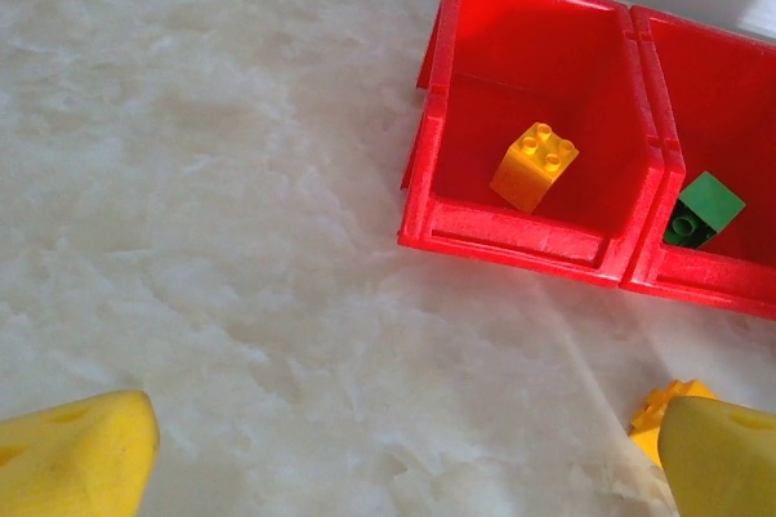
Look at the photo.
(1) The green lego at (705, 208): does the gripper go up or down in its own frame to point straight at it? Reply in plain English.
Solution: It's down.
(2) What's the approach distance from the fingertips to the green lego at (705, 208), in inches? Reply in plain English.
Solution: 8.3 inches.
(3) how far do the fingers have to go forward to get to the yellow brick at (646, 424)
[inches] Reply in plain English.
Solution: Looks like 4.4 inches.
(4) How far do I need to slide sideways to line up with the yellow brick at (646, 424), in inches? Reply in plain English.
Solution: Close to 4.6 inches to the right.
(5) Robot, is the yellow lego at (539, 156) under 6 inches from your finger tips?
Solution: No
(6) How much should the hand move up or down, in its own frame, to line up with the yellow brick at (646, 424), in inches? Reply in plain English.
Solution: Estimate: 4.7 inches down.
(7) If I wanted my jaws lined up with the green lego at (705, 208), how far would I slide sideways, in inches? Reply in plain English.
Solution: 7.0 inches to the right, approximately.
